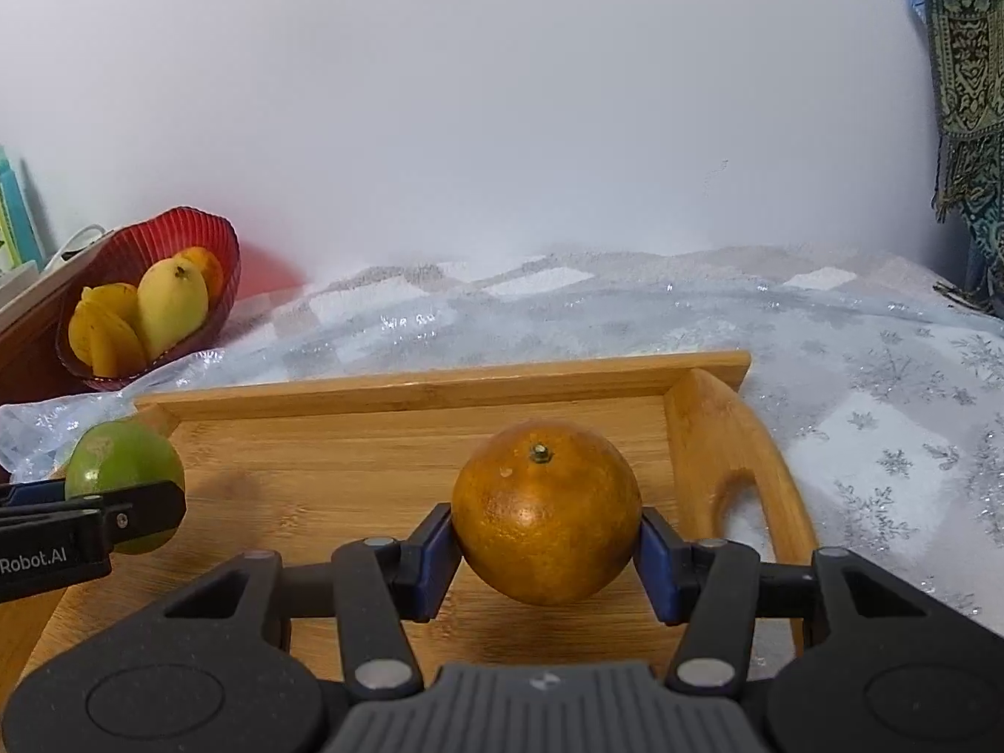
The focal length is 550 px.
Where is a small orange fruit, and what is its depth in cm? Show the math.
Location: (547, 499)
Edge pixels: (452, 512), (640, 512)
Span in pixels = 640 - 452 = 188 px
Real span ≈ 4.5 cm
Distance from the camera = focal length · real span / span in pixels = 550 · 4.5 / 188 = 13.2 cm
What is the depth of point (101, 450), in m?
0.17
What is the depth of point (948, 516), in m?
0.18
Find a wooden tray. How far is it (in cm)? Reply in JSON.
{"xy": [300, 470], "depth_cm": 25.5}
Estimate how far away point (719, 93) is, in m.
0.45
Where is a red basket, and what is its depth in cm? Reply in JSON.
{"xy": [123, 259], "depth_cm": 47.3}
